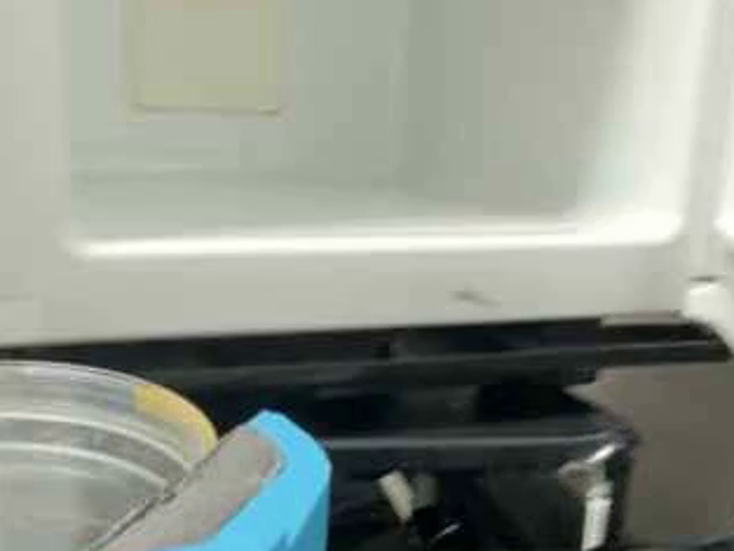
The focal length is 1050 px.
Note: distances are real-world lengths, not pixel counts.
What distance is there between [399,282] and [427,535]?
0.105m

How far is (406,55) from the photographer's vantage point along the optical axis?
27.15 inches

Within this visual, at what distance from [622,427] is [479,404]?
2.30 inches

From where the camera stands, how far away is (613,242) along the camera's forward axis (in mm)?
459

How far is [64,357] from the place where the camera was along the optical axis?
0.396 m

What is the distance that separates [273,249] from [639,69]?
195 mm

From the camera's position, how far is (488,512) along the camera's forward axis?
439 millimetres

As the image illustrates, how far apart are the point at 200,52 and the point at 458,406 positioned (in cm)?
30.2

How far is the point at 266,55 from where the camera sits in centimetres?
65.3

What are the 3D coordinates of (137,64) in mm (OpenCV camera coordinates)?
(-138, -127, 633)

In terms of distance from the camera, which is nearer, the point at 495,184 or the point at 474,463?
the point at 474,463

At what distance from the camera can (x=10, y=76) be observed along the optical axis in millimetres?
361

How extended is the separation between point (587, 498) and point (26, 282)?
23.0 cm

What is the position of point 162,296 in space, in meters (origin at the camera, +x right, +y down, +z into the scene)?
(-0.078, 0.008, 0.397)

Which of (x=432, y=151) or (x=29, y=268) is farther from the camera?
(x=432, y=151)

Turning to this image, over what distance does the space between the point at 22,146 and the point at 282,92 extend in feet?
1.024

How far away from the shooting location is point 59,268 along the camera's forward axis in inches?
15.03

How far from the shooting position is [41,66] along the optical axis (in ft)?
1.195

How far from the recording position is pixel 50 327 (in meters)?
0.384

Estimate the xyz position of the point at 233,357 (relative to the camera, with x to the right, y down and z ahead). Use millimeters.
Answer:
(-53, 33, 416)

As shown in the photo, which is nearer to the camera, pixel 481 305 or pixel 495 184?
pixel 481 305
